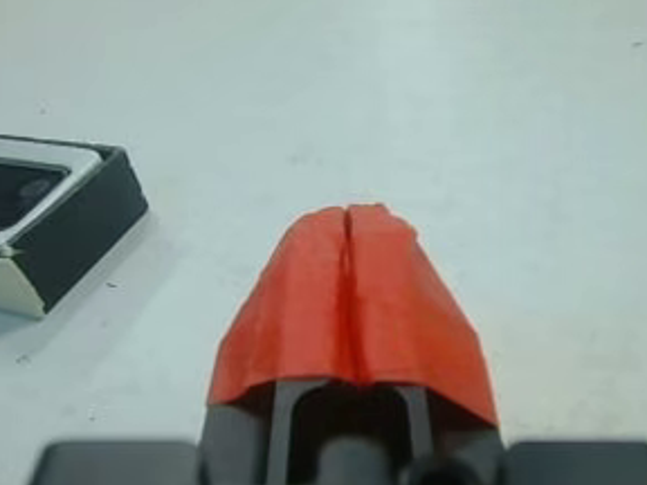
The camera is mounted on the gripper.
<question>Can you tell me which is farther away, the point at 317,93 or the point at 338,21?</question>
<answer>the point at 338,21</answer>
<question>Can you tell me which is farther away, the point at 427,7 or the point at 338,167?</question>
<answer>the point at 427,7</answer>
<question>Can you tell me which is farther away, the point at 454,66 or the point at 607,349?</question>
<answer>the point at 454,66</answer>
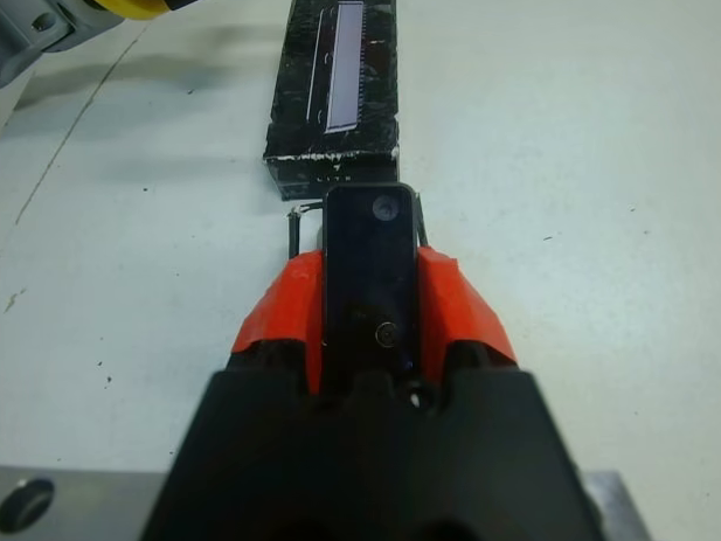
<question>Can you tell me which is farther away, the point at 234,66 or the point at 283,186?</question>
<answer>the point at 234,66</answer>
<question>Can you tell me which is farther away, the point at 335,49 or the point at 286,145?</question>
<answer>the point at 335,49</answer>
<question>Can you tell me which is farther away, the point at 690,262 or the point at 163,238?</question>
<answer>the point at 163,238</answer>
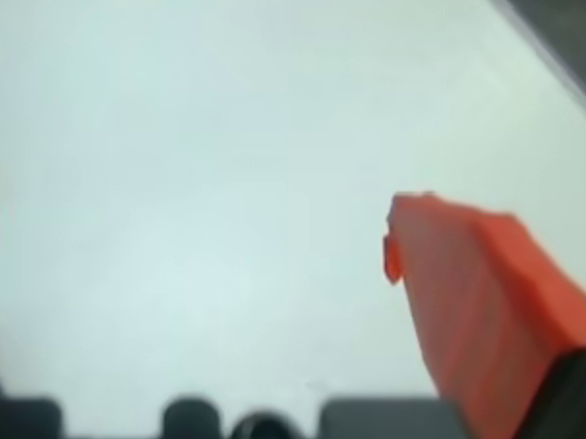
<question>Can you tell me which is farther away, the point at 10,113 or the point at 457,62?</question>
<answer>the point at 457,62</answer>
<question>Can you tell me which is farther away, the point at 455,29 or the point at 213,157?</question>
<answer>the point at 455,29</answer>
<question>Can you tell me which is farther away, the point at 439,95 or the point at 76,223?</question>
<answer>the point at 439,95</answer>
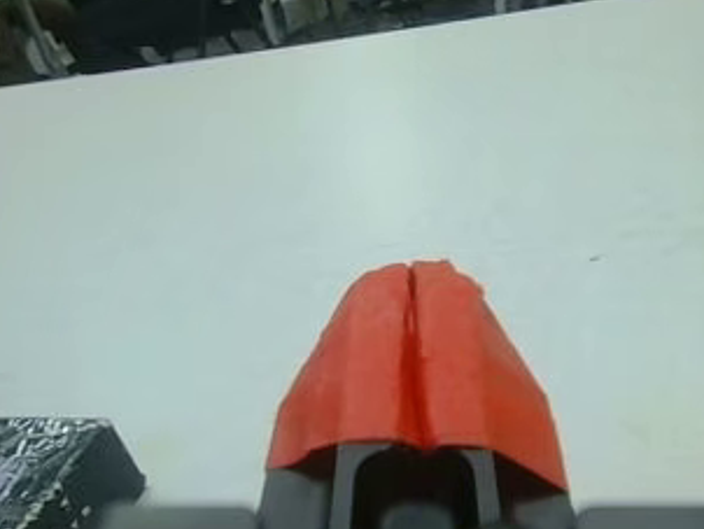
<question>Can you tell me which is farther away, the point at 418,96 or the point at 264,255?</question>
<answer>the point at 418,96</answer>
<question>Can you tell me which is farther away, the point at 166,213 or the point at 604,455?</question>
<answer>the point at 166,213</answer>
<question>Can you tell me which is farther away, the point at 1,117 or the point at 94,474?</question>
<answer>the point at 1,117</answer>
